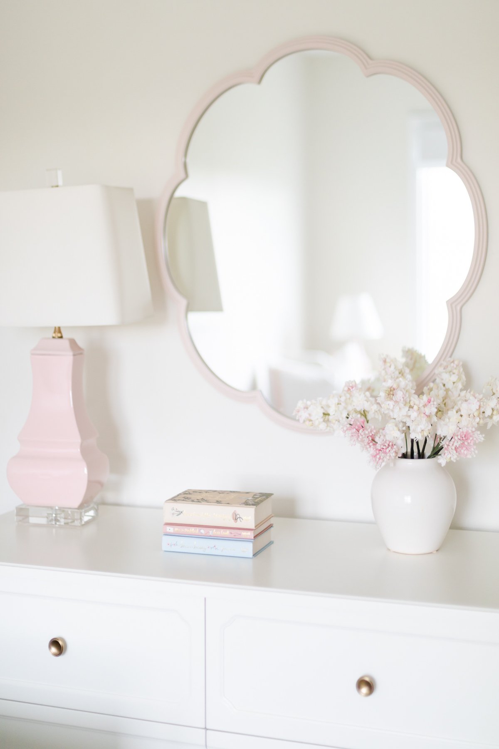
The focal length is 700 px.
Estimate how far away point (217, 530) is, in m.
1.44
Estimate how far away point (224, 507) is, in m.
1.45
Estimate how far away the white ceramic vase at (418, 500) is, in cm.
139.4
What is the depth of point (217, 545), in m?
1.45
